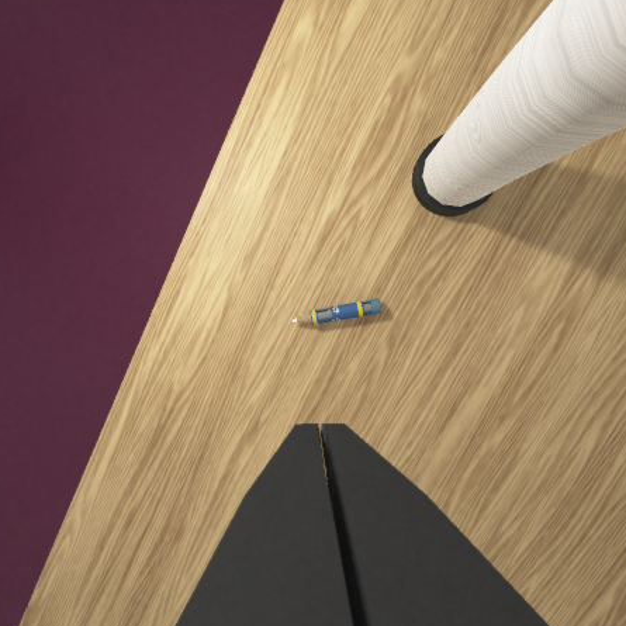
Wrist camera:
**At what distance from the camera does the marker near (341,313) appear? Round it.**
approximately 0.39 m

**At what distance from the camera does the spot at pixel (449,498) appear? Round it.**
approximately 0.42 m

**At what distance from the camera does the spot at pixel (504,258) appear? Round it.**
approximately 0.39 m

